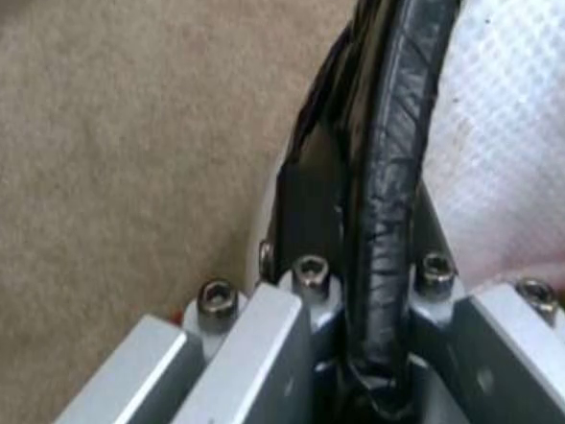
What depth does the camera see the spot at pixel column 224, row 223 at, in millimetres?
About 411 millimetres
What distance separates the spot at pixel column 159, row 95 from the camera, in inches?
About 17 inches
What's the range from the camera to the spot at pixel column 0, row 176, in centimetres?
About 35 centimetres
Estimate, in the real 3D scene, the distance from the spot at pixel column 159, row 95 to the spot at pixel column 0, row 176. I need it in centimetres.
About 14 centimetres
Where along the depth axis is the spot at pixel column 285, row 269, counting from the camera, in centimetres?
About 9 centimetres
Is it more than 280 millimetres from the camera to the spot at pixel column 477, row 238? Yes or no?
No
